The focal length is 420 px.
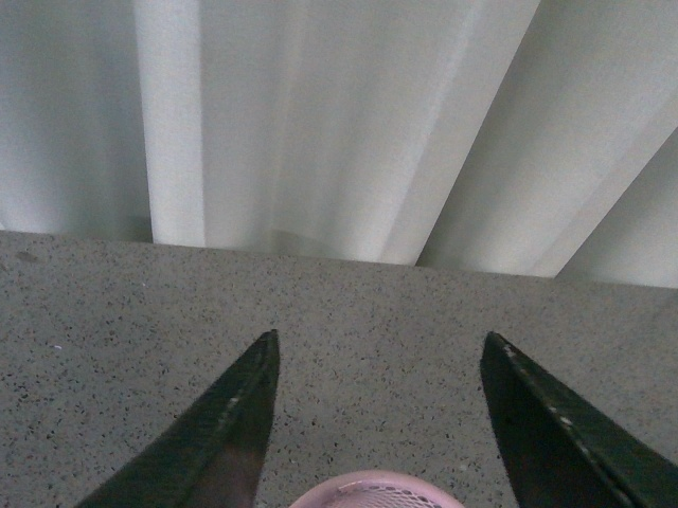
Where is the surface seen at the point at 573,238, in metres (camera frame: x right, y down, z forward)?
(0.224, -0.021, 0.401)

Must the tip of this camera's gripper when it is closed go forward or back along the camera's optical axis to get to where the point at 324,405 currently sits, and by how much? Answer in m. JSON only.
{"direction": "forward", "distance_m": 0.171}

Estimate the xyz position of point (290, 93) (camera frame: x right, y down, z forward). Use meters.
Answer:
(-0.036, -0.124, 0.313)

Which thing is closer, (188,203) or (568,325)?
(188,203)

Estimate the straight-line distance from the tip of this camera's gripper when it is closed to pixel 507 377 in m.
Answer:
0.030

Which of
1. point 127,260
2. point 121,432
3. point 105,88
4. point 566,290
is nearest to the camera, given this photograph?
point 121,432

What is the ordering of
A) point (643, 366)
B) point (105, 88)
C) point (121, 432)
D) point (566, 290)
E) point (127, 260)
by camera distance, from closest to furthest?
1. point (121, 432)
2. point (105, 88)
3. point (127, 260)
4. point (643, 366)
5. point (566, 290)

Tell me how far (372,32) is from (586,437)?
0.291 meters

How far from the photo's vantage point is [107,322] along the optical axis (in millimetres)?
281

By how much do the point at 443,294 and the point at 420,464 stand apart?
0.164 metres

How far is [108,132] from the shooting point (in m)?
0.316

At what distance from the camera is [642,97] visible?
11.32 inches

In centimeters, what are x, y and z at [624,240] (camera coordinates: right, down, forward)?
(29.7, -2.0, 43.6)

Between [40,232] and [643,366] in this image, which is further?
[643,366]

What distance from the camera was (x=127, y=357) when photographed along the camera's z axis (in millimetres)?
265

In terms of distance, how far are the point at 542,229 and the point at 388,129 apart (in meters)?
0.177

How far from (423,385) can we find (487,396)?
0.215 meters

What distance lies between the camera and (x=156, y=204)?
330 millimetres

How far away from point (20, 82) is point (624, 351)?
51.3 centimetres

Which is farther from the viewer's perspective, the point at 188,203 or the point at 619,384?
the point at 619,384

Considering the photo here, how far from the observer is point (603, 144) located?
0.316 metres

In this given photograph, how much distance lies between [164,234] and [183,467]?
1.035 ft

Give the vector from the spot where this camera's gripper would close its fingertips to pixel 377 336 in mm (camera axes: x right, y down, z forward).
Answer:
(21, 37, 226)

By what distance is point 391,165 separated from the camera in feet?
1.081

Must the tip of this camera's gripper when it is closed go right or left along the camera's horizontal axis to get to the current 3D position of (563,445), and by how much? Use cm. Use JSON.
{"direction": "right", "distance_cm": 2.8}

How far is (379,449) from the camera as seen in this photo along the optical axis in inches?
10.16

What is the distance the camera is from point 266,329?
1.009 ft
